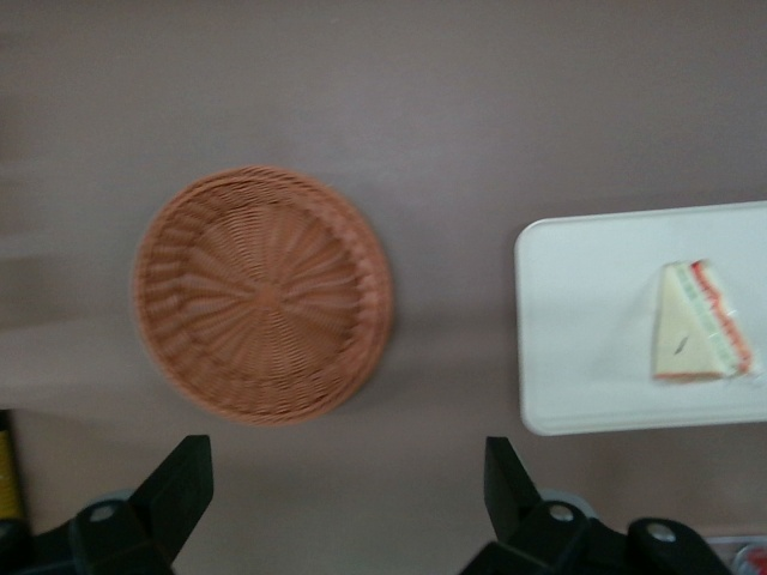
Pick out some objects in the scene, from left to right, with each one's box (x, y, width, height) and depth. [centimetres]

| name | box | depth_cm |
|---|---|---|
| brown wicker basket | [134, 167, 258, 258] | 55.7 |
| white tray | [515, 201, 252, 234] | 55.5 |

